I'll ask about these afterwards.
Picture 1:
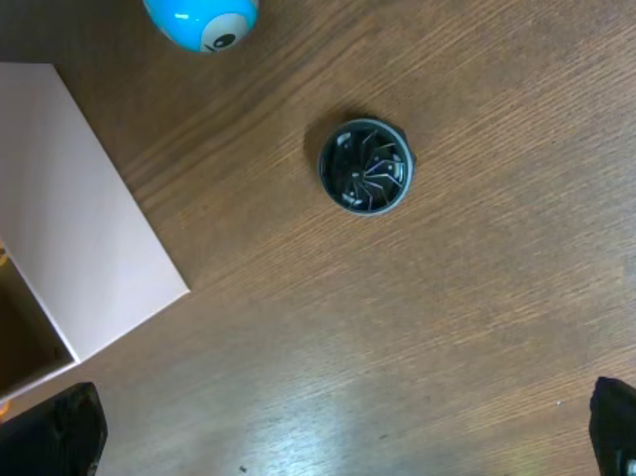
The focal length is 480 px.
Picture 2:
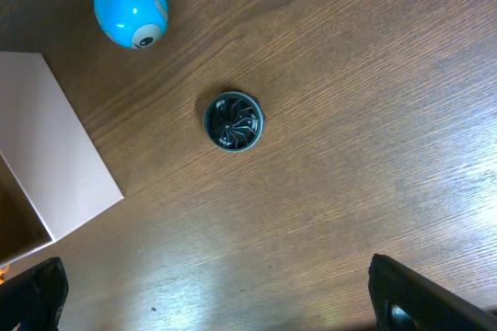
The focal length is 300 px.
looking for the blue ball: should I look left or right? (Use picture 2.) left
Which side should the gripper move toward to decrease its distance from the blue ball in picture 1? left
